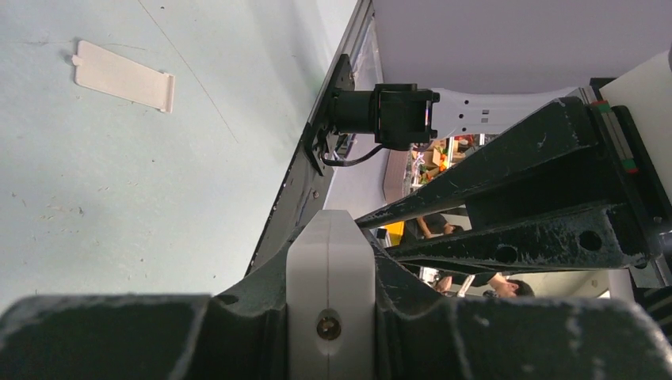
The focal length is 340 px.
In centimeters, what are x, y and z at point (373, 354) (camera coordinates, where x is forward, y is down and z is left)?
(7.2, 3.5, -0.7)

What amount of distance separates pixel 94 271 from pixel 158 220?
0.05m

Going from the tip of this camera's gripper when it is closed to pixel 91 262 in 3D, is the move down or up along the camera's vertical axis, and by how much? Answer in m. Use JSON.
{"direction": "down", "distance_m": 0.022}

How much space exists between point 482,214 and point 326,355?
138mm

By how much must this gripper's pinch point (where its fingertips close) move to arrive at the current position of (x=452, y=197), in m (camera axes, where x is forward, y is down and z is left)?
(0.014, -0.016, -0.056)

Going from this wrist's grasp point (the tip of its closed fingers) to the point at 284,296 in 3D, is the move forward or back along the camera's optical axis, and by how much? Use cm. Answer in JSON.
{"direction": "back", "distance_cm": 7.3}

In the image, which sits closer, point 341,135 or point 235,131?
point 235,131

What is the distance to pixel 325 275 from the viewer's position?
0.239 feet

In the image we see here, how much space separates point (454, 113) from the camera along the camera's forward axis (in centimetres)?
44.0

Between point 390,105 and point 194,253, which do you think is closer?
point 194,253

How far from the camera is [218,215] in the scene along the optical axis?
0.974 feet

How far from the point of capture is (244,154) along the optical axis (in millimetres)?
326

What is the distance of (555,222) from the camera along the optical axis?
0.14 m

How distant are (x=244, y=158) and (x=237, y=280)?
255 mm

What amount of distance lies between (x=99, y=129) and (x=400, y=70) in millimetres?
697

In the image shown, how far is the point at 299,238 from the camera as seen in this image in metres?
0.09

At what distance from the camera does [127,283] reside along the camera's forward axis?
21.8cm

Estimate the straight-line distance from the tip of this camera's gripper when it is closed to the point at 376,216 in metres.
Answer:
0.04

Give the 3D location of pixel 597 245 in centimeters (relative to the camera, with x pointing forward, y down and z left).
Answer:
(12.3, 2.0, -9.4)

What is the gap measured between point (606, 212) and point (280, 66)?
33.4 centimetres

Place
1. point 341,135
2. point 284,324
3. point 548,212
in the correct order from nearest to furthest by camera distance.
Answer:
1. point 284,324
2. point 548,212
3. point 341,135

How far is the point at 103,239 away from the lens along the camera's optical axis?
0.20 metres

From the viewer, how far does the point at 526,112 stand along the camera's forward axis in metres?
0.43

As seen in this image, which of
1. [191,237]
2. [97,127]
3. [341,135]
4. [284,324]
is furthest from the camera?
[341,135]

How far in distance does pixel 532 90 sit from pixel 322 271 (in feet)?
2.69

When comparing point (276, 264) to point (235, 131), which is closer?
point (276, 264)

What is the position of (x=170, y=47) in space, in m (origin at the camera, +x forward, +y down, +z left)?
(0.233, -0.099, 0.116)
